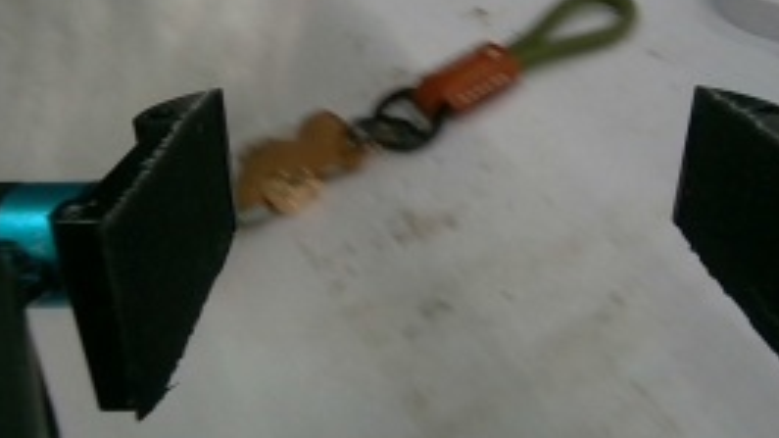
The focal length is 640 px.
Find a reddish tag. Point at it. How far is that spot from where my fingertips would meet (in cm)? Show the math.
Where the fingertips would meet: at (455, 201), depth ~ 11.2 cm
Reddish tag: at (480, 72), depth ~ 23.5 cm
Forward = object depth - fingertip depth = 23.5 - 11.2 = 12.3 cm
Right of the fingertips ~ 1.9 cm
Down from the fingertips ~ -4.0 cm
Distance = sqrt(forward**2 + right**2 + down**2) = sqrt(12.3**2 + 1.9**2 + (-4.0)**2) = 13.1 cm
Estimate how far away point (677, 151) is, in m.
0.21
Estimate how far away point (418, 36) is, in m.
0.27
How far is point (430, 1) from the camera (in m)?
0.29
